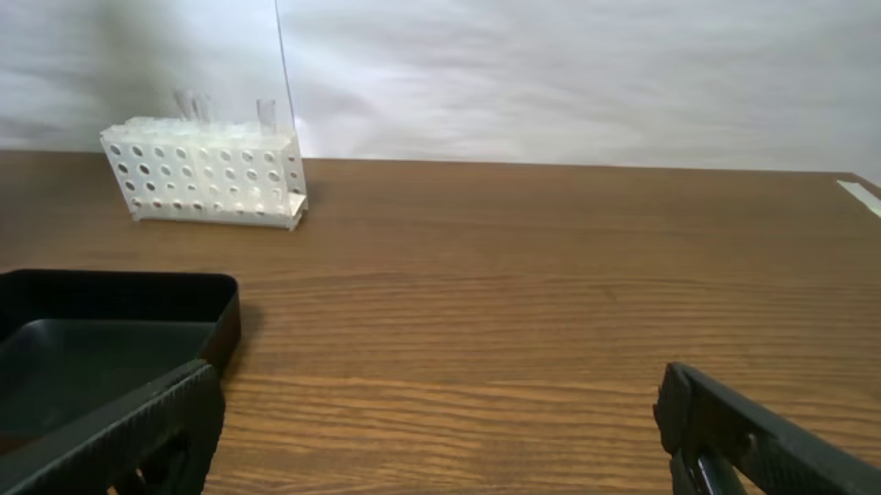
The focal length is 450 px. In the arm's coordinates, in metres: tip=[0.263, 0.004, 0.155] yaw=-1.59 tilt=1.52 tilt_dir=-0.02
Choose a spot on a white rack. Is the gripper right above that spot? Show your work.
White rack: at (205, 176)
Spot straight below the gripper: below the image
Error right in the image ≈ -0.236 m
Error up in the image ≈ 0.348 m
Image right, in the arm's axes = (cos(yaw), sin(yaw)) = (cos(-1.59), sin(-1.59)) = (-0.019, -1.000)
Image up, in the arm's axes = (-sin(yaw), cos(yaw)) = (1.000, -0.019)
Move = error right × image right + error up × image up = -0.236 × (-0.019, -1.000) + 0.348 × (1.000, -0.019) = (0.352, 0.229) m
Target = tip + move = (0.263, 0.004) + (0.352, 0.229) = (0.615, 0.233) m
Distance to move = √(0.352² + 0.229²) = 0.420 m
Lined up (within 0.02 m)? 0.420 ≥ 0.02, so no
